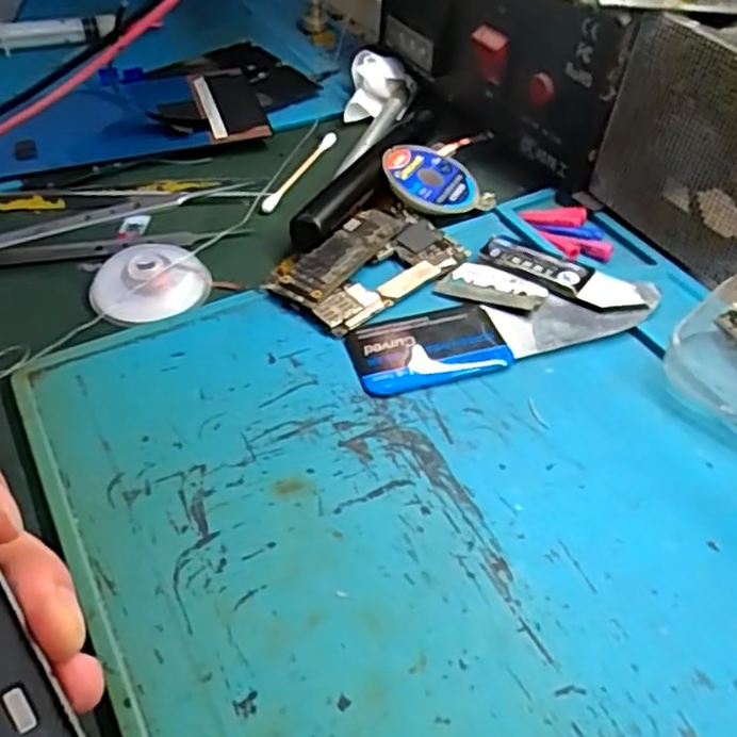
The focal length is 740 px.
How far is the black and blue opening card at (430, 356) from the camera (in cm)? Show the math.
Opposite edges: (354, 368), (500, 334)
Physical span ≈ 5.4 cm
Span in pixels = √((500 - 354)² + (368 - 334)²) = 150 px
Distance from the camera = focal length · physical span / span in pixels = 740 · 5.4 / 150 = 26.6 cm
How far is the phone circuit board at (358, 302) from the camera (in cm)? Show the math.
Opposite edges: (265, 289), (468, 253)
Physical span ≈ 8.2 cm
Span in pixels = √((468 - 265)² + (289 - 253)²) = 206 px
Distance from the camera = focal length · physical span / span in pixels = 740 · 8.2 / 206 = 29.5 cm
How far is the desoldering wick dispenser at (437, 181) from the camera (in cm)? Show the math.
Opposite edges: (383, 155), (493, 204)
Physical span ≈ 5.4 cm
Span in pixels = √((493 - 383)² + (204 - 155)²) = 120 px
Distance from the camera = focal length · physical span / span in pixels = 740 · 5.4 / 120 = 33.3 cm
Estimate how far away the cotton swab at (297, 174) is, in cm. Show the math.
Opposite edges: (334, 132), (261, 213)
Physical span ≈ 5.2 cm
Span in pixels = √((334 - 261)² + (213 - 132)²) = 109 px
Distance from the camera = focal length · physical span / span in pixels = 740 · 5.2 / 109 = 35.3 cm
